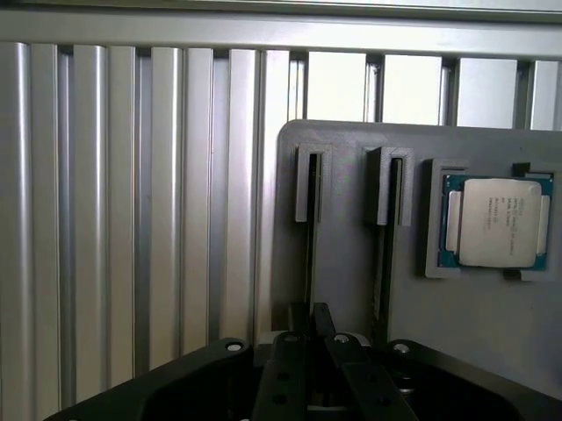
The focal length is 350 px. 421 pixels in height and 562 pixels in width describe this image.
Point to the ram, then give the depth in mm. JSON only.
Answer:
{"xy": [312, 254], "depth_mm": 161}

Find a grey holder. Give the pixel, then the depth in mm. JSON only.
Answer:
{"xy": [351, 145], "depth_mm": 173}

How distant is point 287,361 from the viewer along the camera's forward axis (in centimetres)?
9.5

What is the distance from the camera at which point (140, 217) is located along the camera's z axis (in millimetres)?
183

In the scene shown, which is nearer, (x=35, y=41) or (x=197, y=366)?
(x=197, y=366)

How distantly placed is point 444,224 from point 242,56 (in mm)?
131

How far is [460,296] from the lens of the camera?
17.7 centimetres

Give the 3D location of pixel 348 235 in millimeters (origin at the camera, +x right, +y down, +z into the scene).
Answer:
(34, 11, 175)

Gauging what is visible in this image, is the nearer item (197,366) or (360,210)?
(197,366)

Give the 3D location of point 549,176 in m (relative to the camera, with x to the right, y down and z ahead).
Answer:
(0.130, -0.018, 0.166)

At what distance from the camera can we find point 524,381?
0.590 ft

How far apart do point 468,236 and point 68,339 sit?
8.37 inches

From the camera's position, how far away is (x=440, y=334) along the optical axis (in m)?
0.177

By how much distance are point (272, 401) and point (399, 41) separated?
178 mm

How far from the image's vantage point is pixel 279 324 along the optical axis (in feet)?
0.594

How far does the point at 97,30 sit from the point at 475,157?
0.670 feet

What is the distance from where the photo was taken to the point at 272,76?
17.9 centimetres

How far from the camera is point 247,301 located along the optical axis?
18.3 cm

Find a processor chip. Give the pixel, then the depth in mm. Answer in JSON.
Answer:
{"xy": [496, 222], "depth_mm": 161}

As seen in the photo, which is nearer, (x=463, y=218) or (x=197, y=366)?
(x=197, y=366)
